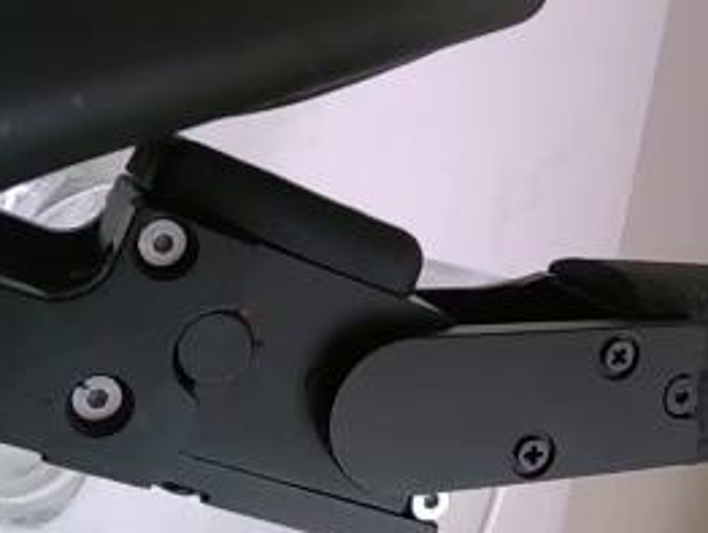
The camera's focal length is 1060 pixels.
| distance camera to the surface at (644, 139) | 22.9 inches |
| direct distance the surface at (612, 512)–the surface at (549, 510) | 1.6 inches |
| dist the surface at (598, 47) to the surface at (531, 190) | 3.1 inches |
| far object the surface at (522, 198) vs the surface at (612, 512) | the surface at (612, 512) |
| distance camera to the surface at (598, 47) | 18.8 inches |
